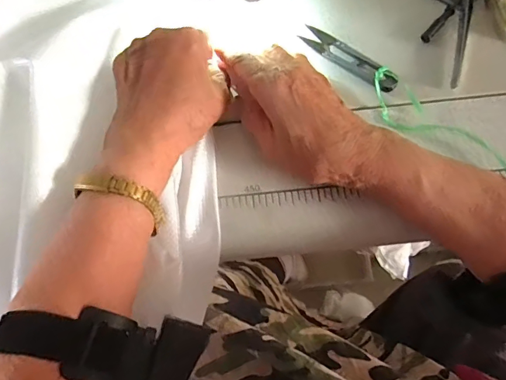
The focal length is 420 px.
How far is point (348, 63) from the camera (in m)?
0.365
